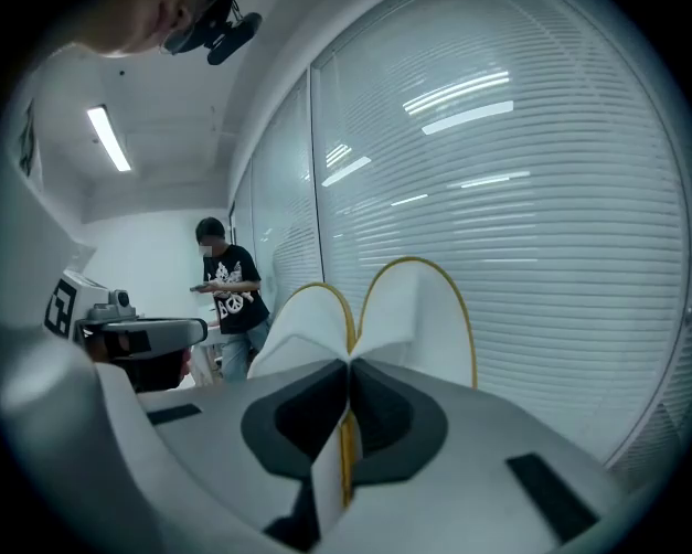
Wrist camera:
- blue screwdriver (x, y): no blue screwdriver in this image
